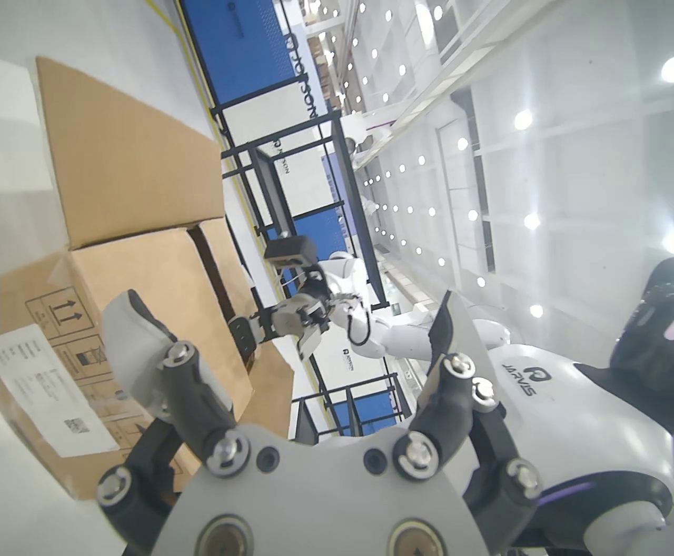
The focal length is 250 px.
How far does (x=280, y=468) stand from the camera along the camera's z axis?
55mm

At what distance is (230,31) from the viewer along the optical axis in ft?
8.402

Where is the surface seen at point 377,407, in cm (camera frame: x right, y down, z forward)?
(82.2, 183.5, 367.5)

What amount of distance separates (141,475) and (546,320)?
591.9 centimetres

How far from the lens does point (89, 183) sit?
0.168 metres

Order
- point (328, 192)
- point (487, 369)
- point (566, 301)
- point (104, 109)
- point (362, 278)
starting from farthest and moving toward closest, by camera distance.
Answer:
point (566, 301) → point (328, 192) → point (362, 278) → point (104, 109) → point (487, 369)

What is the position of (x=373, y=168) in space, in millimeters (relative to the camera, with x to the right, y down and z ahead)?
(1332, -2986, 6517)

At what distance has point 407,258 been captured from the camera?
22.073 ft

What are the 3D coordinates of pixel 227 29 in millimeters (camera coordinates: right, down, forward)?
(-1032, -2761, 2550)

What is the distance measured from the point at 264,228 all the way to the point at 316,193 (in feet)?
2.587

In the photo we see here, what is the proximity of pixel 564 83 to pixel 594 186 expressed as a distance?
1.416 meters

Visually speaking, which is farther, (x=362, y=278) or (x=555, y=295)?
(x=555, y=295)

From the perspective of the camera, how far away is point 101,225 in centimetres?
18.1

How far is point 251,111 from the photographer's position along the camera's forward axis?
2828 mm

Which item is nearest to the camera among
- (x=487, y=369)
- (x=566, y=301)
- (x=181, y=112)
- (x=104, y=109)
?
(x=487, y=369)

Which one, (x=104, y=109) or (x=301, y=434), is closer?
(x=104, y=109)

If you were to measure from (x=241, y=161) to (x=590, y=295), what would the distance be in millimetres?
5349

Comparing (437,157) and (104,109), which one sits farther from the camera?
(437,157)

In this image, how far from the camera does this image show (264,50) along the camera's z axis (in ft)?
8.614

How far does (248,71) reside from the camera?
2696 mm

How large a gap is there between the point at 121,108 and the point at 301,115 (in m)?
3.200

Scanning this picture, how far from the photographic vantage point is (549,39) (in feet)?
9.498

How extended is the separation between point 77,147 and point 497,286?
6.050m
